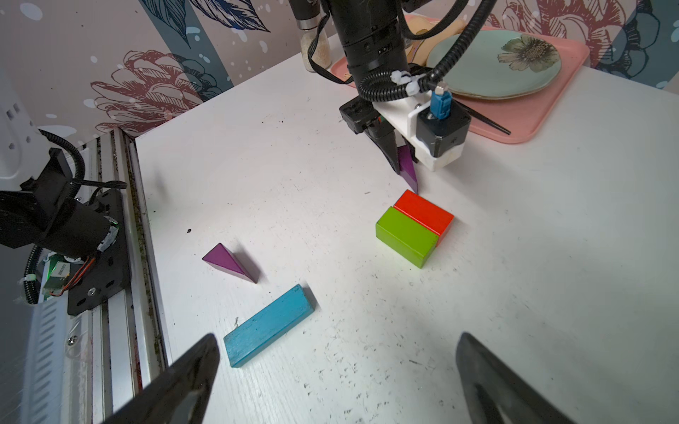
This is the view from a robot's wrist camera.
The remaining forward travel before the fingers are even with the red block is 17.9 cm.
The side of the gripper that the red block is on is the right.
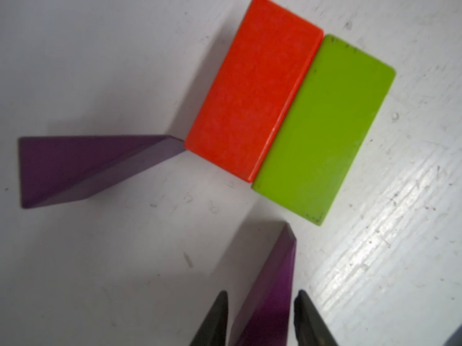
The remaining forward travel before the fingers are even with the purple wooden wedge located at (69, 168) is 1.1 cm.
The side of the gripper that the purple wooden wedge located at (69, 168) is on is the left.
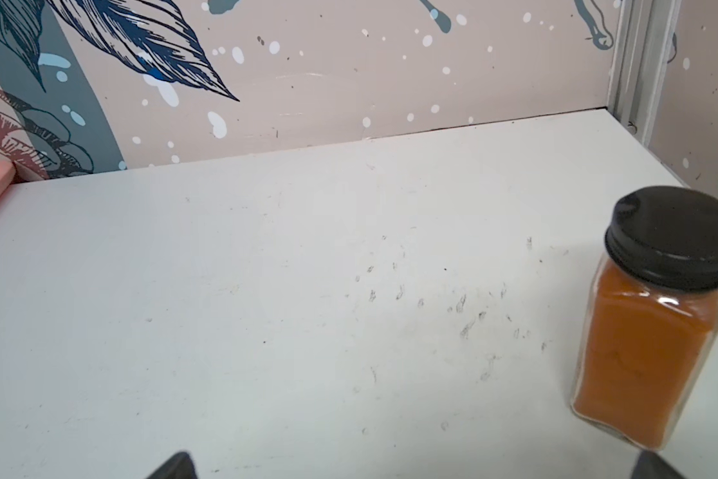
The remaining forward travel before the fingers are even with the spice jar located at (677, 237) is 7.0 cm.
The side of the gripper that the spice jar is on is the right.
